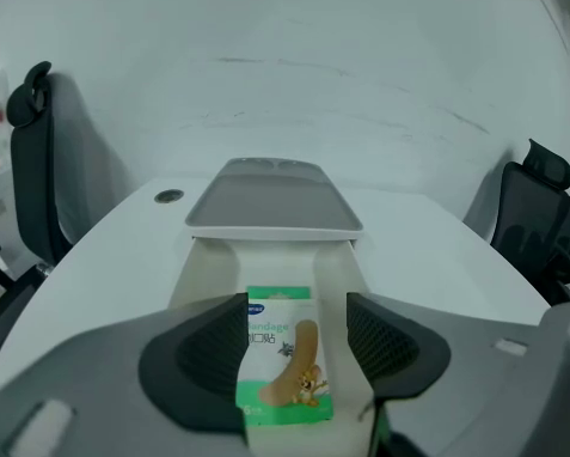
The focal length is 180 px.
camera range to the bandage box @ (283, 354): 13.0 cm.
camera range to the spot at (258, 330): 14.2 cm.
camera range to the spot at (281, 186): 26.9 cm.
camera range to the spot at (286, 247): 22.4 cm.
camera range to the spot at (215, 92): 35.5 cm.
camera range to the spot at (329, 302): 18.8 cm.
